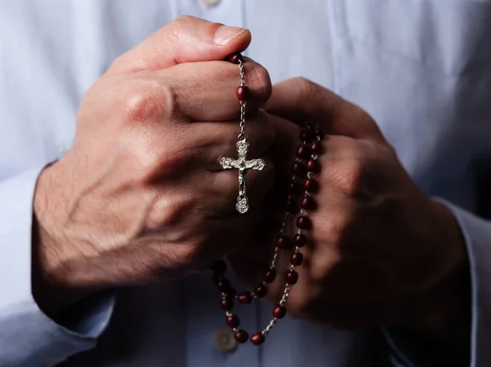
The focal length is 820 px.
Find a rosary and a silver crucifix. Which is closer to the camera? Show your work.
Rosary: pixel (292, 208), depth ≈ 44.8 cm
Silver crucifix: pixel (242, 172), depth ≈ 40.3 cm
Comparison: 40.3 < 44.8
Closer to the camera: silver crucifix
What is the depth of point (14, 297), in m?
0.453
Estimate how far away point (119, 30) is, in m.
0.526
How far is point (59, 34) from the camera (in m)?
0.518
